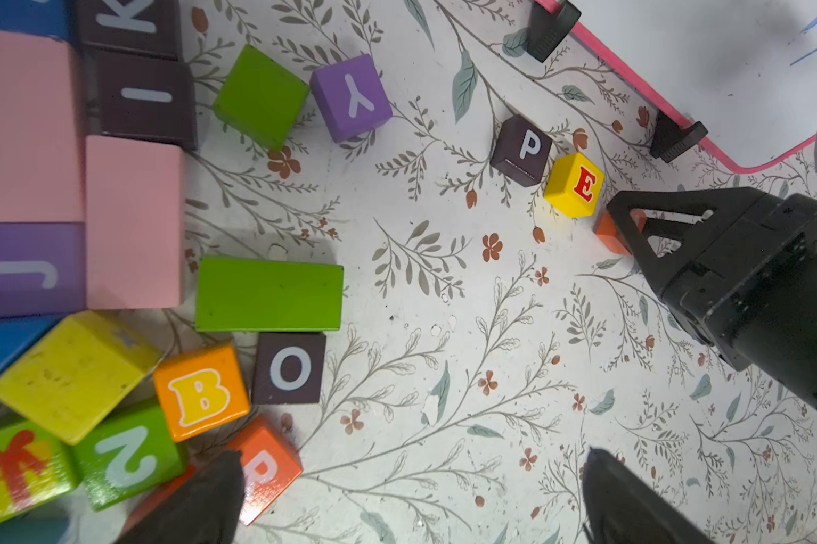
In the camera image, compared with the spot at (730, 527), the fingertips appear higher.
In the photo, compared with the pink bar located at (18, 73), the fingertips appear lower.
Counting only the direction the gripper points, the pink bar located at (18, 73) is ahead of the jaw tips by 76 mm.
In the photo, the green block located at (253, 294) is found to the left of the gripper.
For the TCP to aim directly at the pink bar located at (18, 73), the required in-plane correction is 139 mm to the left and 89 mm up.
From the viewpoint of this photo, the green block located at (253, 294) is 156 mm away.
